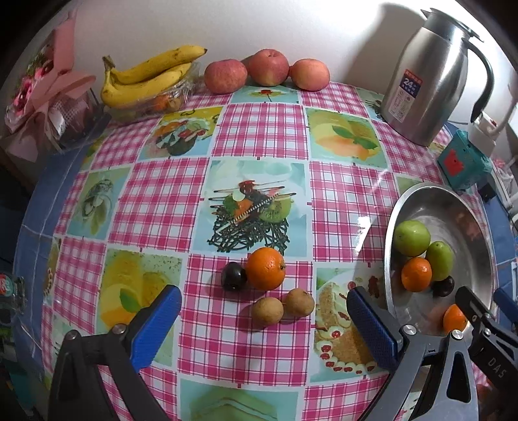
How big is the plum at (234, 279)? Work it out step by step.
Physical span: about 2.5 cm
Endpoints: (234, 261), (234, 291)
Apparent span = 291 - 261 = 30 px
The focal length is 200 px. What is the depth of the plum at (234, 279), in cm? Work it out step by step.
Depth = focal length * physical span / apparent span = 200 * 2.5 / 30 = 16.7 cm
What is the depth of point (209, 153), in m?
0.238
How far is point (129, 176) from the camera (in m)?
0.233
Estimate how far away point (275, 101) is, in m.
0.280
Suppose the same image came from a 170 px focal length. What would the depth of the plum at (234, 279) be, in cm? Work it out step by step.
Depth = focal length * physical span / apparent span = 170 * 2.5 / 30 = 14.2 cm
